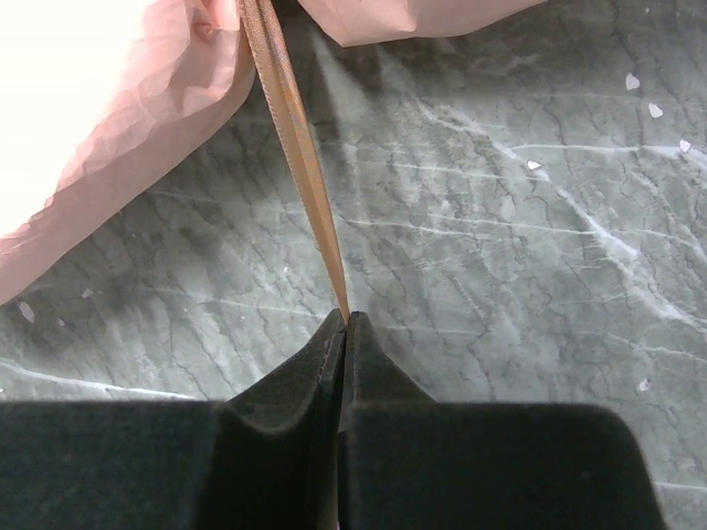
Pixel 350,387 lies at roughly 3.4 inches from the camera.
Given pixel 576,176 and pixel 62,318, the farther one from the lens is pixel 62,318.
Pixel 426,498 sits 1.1 inches from the camera.
